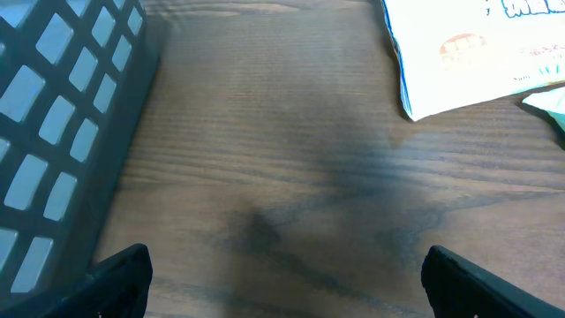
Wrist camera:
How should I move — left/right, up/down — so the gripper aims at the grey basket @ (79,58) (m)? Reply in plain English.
In the plane normal to the approach direction, the tool must move to align with the grey basket @ (79,58) by 0.116m to the left and 0.053m up.
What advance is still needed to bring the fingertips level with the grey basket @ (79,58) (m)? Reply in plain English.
Measured along the approach axis, the fingertips are short of the grey basket @ (79,58) by 0.100m.
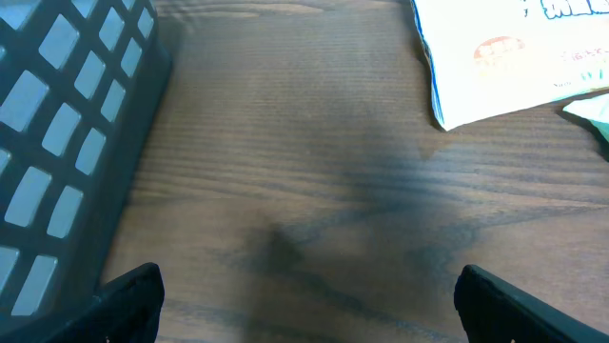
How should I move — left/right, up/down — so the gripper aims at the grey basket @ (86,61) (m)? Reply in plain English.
In the plane normal to the approach direction, the tool must move to align with the grey basket @ (86,61) by 0.116m to the left and 0.054m up.
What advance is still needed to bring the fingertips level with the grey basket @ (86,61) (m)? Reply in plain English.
Measured along the approach axis, the fingertips are short of the grey basket @ (86,61) by 0.100m.
